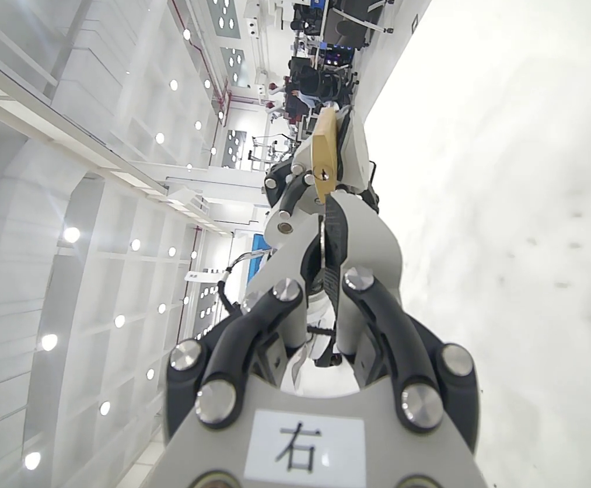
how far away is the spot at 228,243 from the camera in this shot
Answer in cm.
666.2 centimetres.
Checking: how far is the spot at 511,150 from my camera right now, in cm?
18.9 centimetres.
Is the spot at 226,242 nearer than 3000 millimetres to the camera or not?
Nope.
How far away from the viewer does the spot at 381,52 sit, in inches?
106.1 inches.
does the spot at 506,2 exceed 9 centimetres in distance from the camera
Yep.
